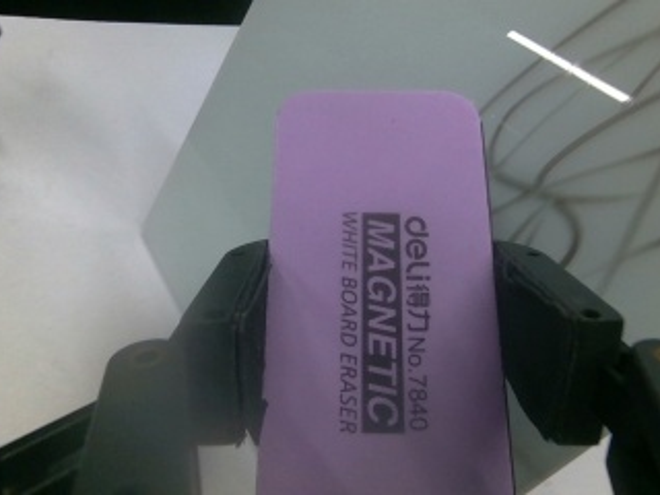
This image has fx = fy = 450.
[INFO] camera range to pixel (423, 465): 0.074 m
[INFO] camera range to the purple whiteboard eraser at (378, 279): 0.082 m
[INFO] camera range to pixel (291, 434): 0.076 m
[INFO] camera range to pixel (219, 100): 0.222 m
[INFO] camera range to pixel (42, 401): 0.190 m
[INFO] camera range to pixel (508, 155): 0.130 m
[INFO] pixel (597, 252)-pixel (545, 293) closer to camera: pixel (545, 293)
